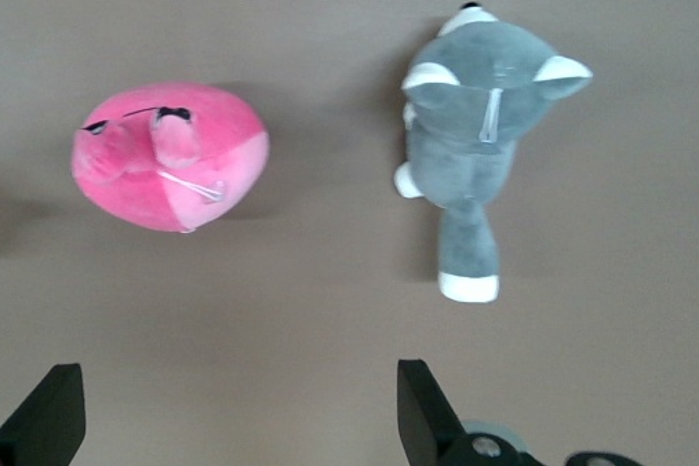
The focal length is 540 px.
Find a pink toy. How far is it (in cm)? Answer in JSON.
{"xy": [170, 155], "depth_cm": 42.0}
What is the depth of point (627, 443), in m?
0.633
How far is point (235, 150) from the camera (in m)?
0.487
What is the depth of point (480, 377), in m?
0.633
